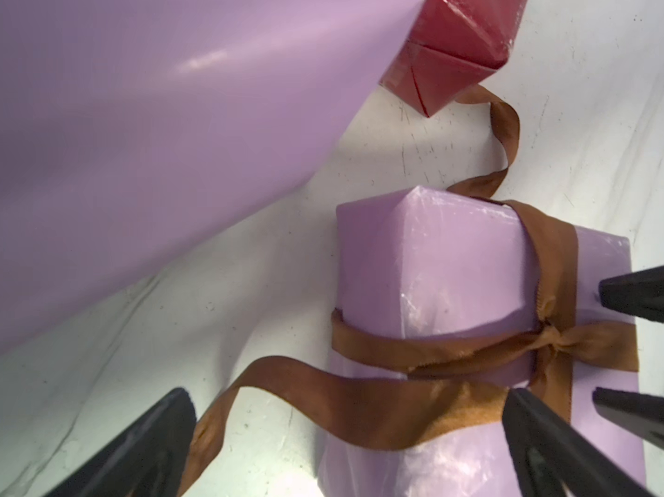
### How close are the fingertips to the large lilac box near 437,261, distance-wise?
54 millimeters

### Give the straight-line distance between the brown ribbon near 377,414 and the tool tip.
17 millimeters

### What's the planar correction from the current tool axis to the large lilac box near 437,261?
31 millimeters to the right, 25 millimeters up

